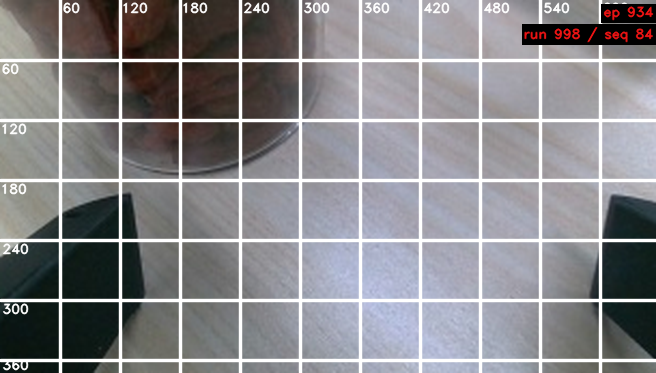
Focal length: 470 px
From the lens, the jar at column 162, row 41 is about 100 mm away.
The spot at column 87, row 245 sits 76 mm from the camera.
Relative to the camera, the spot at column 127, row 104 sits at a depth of 118 mm.
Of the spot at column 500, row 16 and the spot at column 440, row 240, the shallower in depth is the spot at column 440, row 240.
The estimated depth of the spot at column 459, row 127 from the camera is 156 mm.
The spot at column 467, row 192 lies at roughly 145 mm from the camera.
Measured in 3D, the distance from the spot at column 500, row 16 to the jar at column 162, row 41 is 134 mm.
